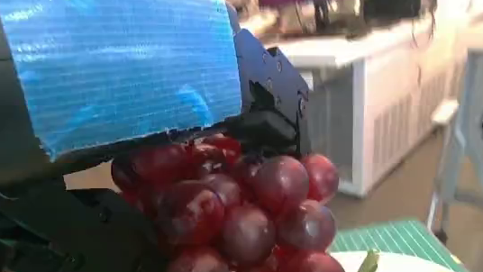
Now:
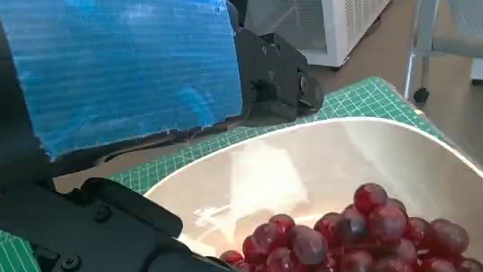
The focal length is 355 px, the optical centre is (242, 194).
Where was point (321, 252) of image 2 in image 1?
moved
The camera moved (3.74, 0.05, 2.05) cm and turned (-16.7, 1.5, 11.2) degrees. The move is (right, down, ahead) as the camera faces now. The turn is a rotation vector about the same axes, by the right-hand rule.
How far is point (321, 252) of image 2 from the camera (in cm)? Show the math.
Match in image 1: it moved, so can't triangulate
Estimated depth ≈ 20.3 cm
